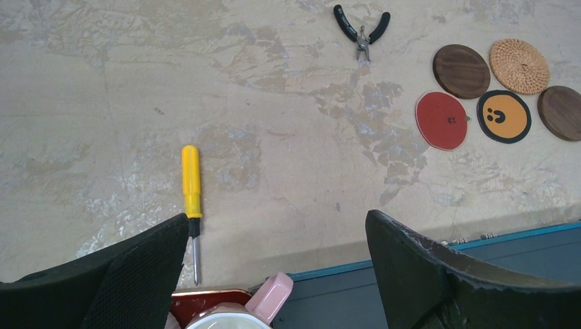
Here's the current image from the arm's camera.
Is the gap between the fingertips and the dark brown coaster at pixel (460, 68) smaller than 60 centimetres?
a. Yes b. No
a.
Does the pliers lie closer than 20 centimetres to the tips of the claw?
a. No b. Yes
a.
